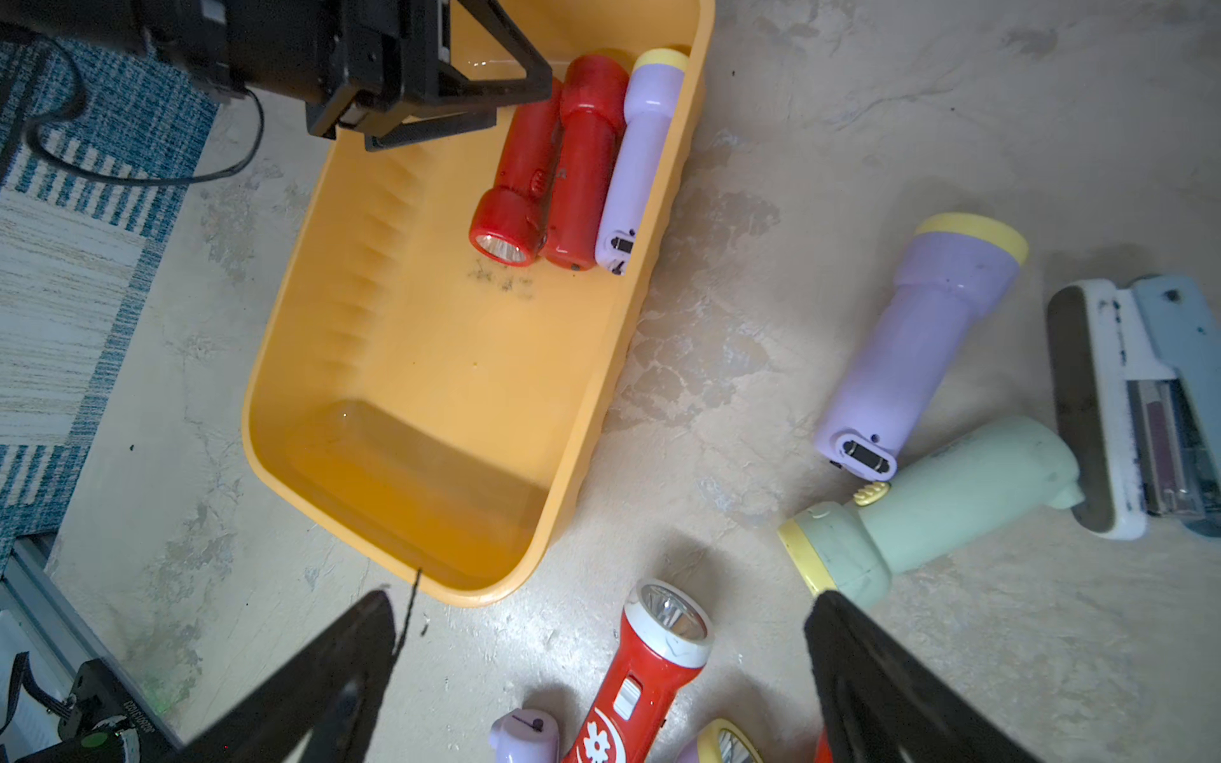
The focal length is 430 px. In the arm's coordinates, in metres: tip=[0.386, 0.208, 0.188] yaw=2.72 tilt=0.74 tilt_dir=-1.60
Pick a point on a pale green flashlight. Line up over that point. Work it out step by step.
Pale green flashlight: pixel (958, 503)
Where the gripper would land: (702, 532)
Offset right in the image ≈ 0.115 m
Offset up in the image ≈ 0.020 m
Image right, in the arm's axes = (cos(yaw), sin(yaw)) = (cos(2.72), sin(2.72)) = (-0.912, 0.409)
Image up, in the arm's axes = (-sin(yaw), cos(yaw)) = (-0.409, -0.912)
Move = offset right · image right + offset up · image up = 0.115 · (-0.912, 0.409) + 0.020 · (-0.409, -0.912) = (-0.113, 0.029) m
New position = tip + move = (0.386, 0.208) + (-0.113, 0.029) = (0.273, 0.237) m
Length of the move = √((-0.113)² + 0.029²) = 0.117 m
Lined up already (within 0.02 m)? 0.117 ≥ 0.02, so no
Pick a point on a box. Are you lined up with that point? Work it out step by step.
Box: pixel (423, 369)
Where the gripper would land: (702, 532)
Offset right in the image ≈ -0.212 m
Offset up in the image ≈ 0.107 m
Image right, in the arm's axes = (cos(yaw), sin(yaw)) = (cos(2.72), sin(2.72)) = (-0.912, 0.409)
Image up, in the arm's axes = (-sin(yaw), cos(yaw)) = (-0.409, -0.912)
Move = offset right · image right + offset up · image up = -0.212 · (-0.912, 0.409) + 0.107 · (-0.409, -0.912) = (0.150, -0.184) m
New position = tip + move = (0.386, 0.208) + (0.150, -0.184) = (0.536, 0.024) m
Length of the move = √(0.150² + (-0.184)²) = 0.237 m
Lined up (within 0.02 m)? 0.237 ≥ 0.02, so no
